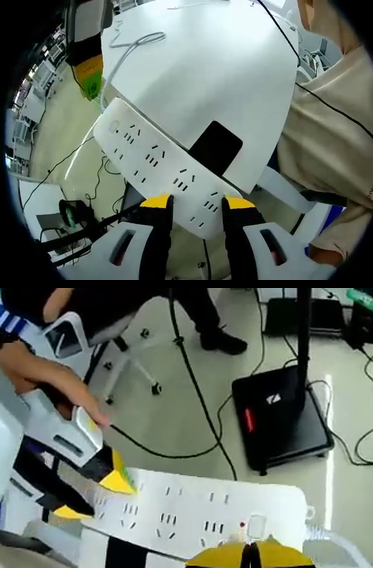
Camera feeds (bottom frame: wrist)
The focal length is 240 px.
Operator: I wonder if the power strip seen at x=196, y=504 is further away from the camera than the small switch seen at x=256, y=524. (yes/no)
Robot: Yes
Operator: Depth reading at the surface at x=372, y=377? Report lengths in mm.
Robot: 863 mm
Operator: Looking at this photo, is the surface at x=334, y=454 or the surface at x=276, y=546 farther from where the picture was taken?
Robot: The surface at x=334, y=454
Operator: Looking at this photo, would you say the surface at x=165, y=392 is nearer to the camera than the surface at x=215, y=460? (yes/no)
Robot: No
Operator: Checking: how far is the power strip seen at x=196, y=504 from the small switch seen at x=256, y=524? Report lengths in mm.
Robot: 52 mm
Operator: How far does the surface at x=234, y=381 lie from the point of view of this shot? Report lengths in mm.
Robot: 1059 mm
